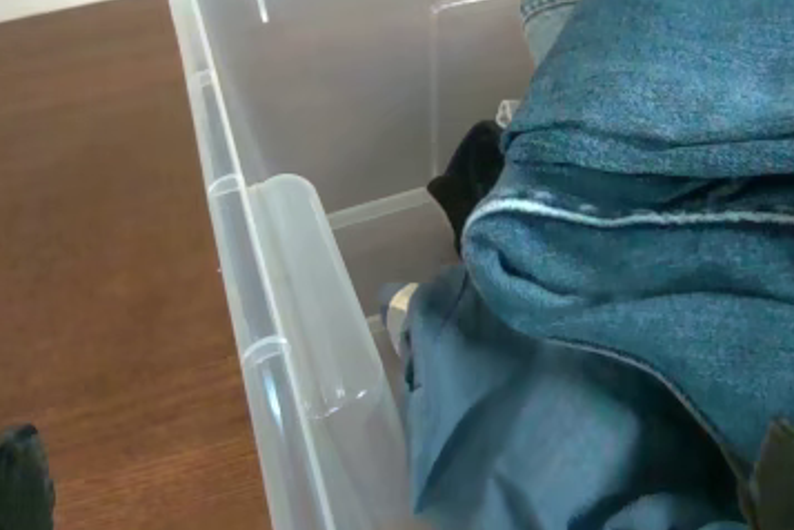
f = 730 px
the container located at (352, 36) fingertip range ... 22.8 cm
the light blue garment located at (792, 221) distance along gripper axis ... 7.3 cm
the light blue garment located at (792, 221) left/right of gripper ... Right
